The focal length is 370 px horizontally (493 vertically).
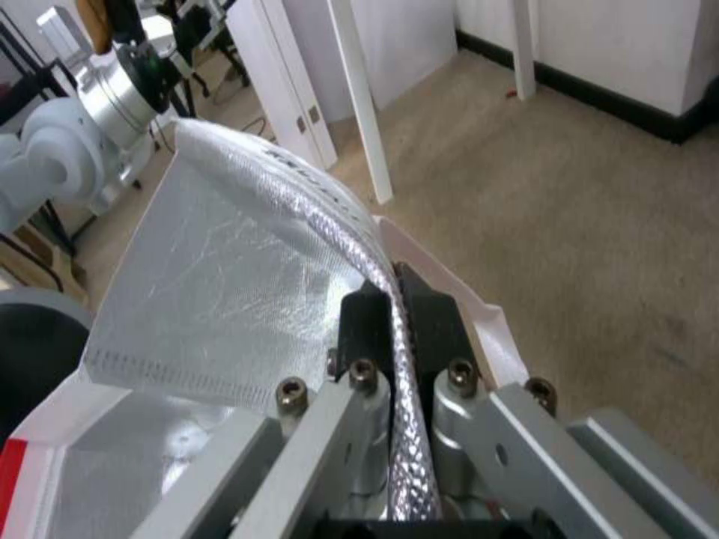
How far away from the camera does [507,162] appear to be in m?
1.045

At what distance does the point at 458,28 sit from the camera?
58.74 inches

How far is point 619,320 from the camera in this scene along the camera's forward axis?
2.242 feet

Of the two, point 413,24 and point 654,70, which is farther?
point 413,24

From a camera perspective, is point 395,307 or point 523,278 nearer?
point 395,307

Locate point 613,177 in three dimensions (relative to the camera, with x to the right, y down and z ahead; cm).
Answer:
(61.2, -17.7, 86.9)

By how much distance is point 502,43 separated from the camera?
4.241ft

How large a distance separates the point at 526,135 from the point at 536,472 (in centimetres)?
115.4

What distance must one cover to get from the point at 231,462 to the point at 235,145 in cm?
11.8

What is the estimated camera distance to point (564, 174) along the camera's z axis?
934 mm

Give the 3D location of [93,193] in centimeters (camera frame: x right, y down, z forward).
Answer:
(-33.9, -7.7, 45.7)

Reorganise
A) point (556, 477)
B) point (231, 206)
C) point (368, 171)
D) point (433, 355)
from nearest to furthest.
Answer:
point (556, 477)
point (433, 355)
point (231, 206)
point (368, 171)

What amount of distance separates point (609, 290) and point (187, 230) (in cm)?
79.8

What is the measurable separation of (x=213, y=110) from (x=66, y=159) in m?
2.339

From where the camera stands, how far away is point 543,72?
1.149 meters

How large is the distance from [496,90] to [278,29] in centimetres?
74.6

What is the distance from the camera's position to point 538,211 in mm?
904

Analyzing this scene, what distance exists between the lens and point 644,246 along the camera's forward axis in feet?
2.445

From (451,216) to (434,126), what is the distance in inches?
15.17

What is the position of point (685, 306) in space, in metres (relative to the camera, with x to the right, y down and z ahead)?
(0.591, 0.043, 0.653)

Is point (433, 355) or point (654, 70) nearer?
point (433, 355)

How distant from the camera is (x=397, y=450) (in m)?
0.095

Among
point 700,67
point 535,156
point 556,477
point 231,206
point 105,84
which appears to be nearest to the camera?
point 556,477
